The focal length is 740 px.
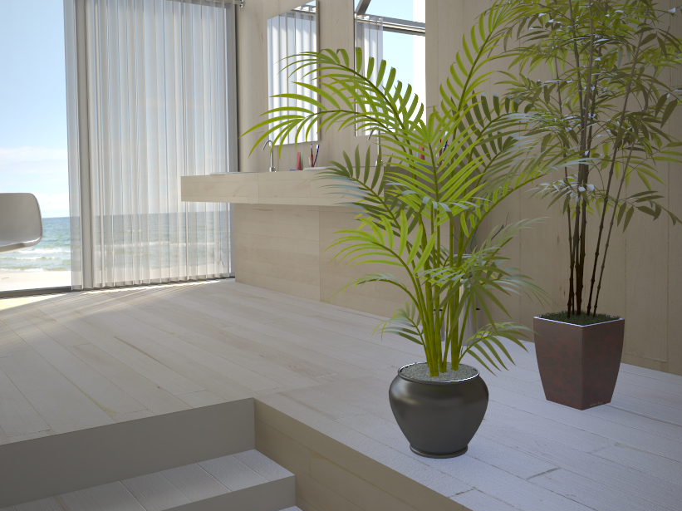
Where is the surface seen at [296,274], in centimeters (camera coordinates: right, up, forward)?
(-28, -12, 467)

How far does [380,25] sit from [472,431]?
2.75 metres

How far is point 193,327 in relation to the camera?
12.1 ft

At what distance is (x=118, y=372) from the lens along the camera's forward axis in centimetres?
282

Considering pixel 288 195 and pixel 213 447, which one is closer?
pixel 213 447

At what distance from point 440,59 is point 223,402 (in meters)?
2.06

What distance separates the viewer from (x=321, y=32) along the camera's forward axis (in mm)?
4503

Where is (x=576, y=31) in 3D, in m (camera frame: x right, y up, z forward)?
(0.69, 0.65, 2.09)

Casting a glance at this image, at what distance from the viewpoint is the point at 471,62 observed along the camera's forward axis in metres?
1.73

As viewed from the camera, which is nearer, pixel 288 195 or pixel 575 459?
pixel 575 459

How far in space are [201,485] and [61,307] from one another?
8.47 ft

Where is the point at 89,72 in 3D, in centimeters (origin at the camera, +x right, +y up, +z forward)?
(-167, 121, 490)

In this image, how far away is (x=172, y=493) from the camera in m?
2.13

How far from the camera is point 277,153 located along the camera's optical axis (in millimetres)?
5084

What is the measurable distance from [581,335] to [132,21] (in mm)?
3955

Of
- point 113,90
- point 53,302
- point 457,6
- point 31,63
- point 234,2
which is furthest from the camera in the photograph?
point 31,63

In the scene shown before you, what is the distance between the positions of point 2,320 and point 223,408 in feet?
7.04

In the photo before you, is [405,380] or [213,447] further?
[213,447]

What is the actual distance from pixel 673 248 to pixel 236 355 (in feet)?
5.73

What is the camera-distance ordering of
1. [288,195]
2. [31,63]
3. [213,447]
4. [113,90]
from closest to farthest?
[213,447] → [288,195] → [113,90] → [31,63]

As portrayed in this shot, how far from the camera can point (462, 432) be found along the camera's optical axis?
1824mm

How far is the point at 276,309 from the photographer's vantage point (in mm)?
4196

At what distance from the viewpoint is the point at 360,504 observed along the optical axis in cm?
194
